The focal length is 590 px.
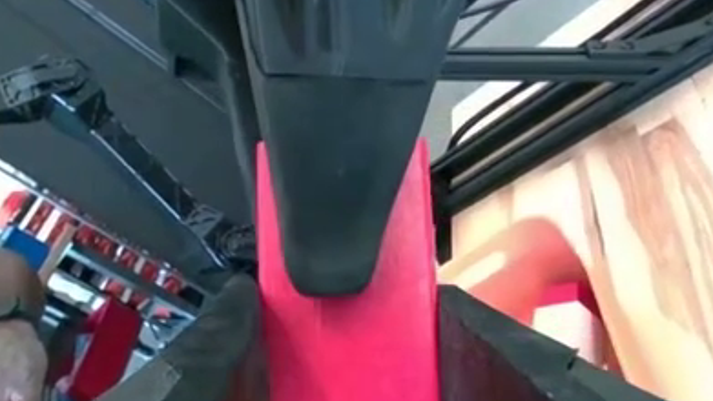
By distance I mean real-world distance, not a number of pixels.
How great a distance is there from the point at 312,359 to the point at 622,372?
0.999 feet

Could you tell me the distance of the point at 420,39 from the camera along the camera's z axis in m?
0.094

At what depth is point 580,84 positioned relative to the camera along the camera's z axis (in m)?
0.545

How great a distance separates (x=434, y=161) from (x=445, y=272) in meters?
0.209

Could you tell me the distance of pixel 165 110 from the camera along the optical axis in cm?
220.4

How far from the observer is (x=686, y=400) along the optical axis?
0.339 m

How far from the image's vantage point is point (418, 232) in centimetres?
10.2

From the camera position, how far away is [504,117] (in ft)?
1.985

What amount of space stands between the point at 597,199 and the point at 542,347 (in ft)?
1.409

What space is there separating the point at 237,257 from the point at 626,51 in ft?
1.439

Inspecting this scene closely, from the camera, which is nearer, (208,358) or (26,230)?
(208,358)

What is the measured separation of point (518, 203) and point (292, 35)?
0.482m

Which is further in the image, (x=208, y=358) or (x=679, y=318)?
(x=679, y=318)

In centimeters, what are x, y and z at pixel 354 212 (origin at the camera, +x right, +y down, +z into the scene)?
(-0.1, 0.2, 9.5)

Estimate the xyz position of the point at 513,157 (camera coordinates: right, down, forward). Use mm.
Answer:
(143, -40, 562)

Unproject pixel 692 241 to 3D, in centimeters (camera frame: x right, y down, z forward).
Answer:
(21.0, 2.6, 39.3)

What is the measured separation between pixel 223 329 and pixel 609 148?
0.474 m

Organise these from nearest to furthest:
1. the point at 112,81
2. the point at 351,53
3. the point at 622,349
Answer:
1. the point at 351,53
2. the point at 622,349
3. the point at 112,81

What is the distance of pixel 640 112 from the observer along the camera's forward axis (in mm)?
494

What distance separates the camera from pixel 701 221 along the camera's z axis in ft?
1.301

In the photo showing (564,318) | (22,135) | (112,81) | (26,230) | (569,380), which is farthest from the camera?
(26,230)

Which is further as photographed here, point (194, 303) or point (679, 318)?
point (194, 303)

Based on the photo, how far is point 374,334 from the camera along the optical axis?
3.87 inches
